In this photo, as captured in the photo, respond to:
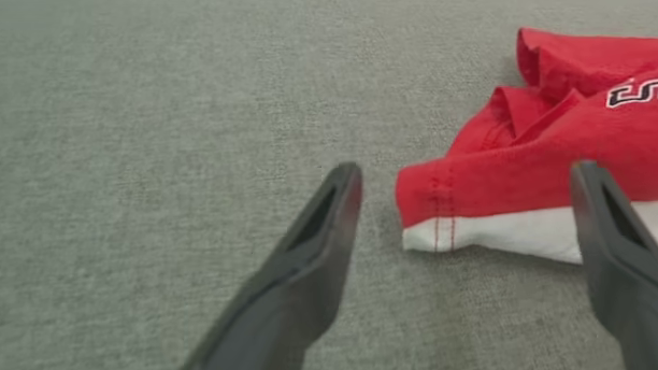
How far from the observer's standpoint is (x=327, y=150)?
0.694 feet

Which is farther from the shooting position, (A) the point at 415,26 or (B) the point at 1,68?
(A) the point at 415,26

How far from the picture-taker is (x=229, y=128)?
218mm

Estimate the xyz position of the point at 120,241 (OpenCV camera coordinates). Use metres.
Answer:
(-0.062, 0.016, 0.180)

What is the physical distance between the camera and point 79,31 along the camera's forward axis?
0.891ft

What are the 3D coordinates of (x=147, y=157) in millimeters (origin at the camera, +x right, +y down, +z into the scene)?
(-63, -10, 206)

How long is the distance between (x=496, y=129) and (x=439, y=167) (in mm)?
59

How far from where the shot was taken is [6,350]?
0.157 meters

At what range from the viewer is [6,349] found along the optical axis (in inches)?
6.19

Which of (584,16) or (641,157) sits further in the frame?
(584,16)

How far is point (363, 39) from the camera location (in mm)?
284

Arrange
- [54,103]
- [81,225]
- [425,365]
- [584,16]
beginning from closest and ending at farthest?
1. [425,365]
2. [81,225]
3. [54,103]
4. [584,16]

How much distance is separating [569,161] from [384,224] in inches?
2.60

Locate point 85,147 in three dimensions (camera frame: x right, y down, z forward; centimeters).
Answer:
(-8.5, -1.4, 20.9)

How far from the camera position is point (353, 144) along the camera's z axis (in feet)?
0.701

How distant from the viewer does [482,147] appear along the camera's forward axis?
0.670 feet

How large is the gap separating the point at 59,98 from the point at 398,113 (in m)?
0.133

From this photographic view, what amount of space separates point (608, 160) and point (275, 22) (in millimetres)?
197

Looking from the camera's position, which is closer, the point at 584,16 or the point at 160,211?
the point at 160,211

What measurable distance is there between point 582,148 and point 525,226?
1.22 inches

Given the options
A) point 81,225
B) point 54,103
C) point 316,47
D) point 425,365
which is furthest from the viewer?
point 316,47

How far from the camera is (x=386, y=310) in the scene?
0.164 metres

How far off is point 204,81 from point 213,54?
0.024 m
